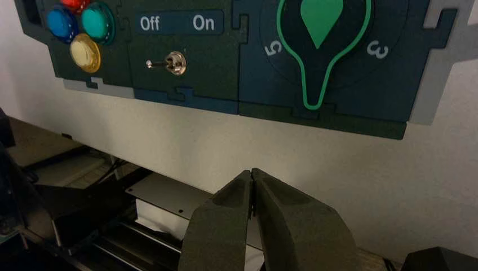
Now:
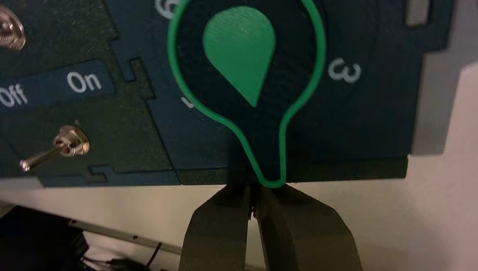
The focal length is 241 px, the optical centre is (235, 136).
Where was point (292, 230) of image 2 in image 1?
on the gripper
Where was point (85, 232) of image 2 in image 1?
[138, 200]
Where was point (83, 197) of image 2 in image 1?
[151, 138]
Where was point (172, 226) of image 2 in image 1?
[225, 172]
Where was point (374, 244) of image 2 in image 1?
[447, 198]
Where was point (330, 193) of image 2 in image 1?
hidden
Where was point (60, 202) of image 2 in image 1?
[130, 145]
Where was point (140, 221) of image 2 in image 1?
[196, 165]
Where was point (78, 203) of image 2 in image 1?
[145, 145]
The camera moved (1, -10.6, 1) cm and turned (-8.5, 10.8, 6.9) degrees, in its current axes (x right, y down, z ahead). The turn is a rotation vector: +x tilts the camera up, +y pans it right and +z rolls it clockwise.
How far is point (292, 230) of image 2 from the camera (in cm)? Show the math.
Same point in image 1: it moves with the camera, so can't triangulate
Depth by eye ≈ 7.2 cm
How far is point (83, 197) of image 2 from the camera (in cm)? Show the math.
Same point in image 1: (151, 138)
Lens distortion: small
Corrected for the turn = (151, 138) rotated by (8.5, -10.8, -6.9) degrees = (94, 115)
Shift in y = 115 − 197 = -82 px
Pixels from centre = 115 − 136 = -21 px
Depth = (focal length × move down − pixels from centre × move ahead) / shift = (241 × (-10.6) − (-21) × 1) / (-82) = (-2554.6 − (-21)) / (-82) = -2533.6 / (-82) = 30.9 cm
